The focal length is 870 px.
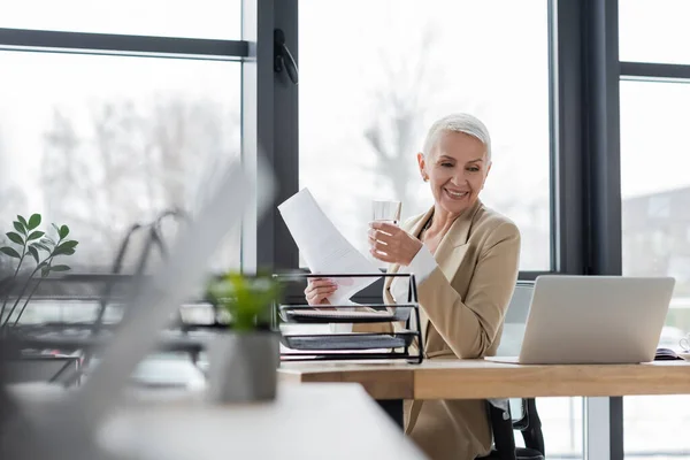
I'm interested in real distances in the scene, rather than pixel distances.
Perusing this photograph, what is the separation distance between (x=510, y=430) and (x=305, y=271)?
3.60 feet

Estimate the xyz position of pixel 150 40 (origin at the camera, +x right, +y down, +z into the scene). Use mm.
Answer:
(-634, -615, 2842)

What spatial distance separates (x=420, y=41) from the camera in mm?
3166

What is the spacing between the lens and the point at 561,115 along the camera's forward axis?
127 inches

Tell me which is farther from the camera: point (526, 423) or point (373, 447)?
point (526, 423)

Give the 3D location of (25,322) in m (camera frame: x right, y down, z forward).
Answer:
(-0.10, 0.03, 0.27)

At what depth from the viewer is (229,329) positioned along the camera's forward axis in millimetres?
1069

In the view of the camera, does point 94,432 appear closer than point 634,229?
Yes

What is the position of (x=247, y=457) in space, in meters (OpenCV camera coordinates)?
(-0.05, 0.12, 0.44)

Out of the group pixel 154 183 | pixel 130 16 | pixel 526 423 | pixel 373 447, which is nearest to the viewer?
pixel 154 183

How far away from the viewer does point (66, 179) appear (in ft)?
1.43

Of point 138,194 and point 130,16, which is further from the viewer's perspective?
point 130,16

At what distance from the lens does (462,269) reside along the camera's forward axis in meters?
2.32

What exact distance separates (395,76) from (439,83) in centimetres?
17

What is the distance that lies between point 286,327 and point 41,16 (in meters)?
1.35

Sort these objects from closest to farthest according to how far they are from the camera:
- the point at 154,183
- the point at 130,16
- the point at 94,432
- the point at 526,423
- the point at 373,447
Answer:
the point at 94,432, the point at 154,183, the point at 373,447, the point at 526,423, the point at 130,16

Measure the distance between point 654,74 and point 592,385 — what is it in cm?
179

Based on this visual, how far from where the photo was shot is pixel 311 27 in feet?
9.95

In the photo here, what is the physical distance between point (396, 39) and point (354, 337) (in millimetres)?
1606

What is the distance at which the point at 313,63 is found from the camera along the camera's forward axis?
3.03m

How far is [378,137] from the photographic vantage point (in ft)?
10.2

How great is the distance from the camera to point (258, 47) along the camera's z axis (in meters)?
2.80

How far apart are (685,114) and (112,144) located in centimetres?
321
